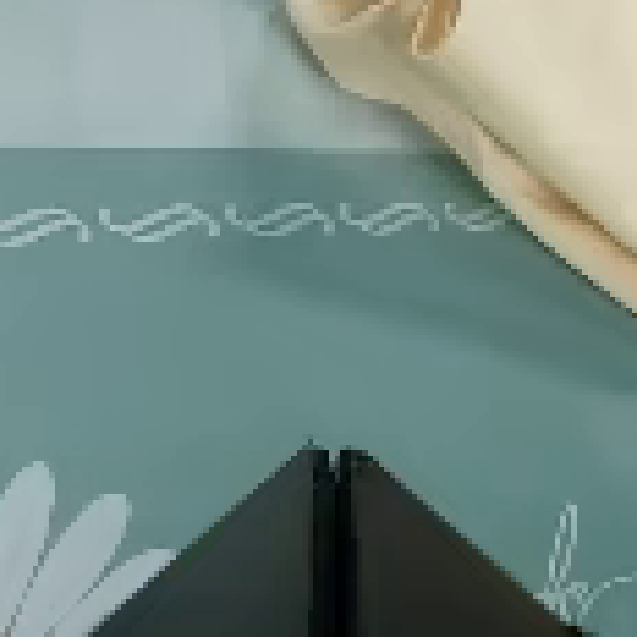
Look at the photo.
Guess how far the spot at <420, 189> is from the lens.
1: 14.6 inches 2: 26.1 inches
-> 1
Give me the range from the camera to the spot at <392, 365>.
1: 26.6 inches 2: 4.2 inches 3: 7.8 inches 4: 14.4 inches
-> 4
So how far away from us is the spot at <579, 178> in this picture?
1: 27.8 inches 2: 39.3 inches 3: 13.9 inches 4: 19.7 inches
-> 3
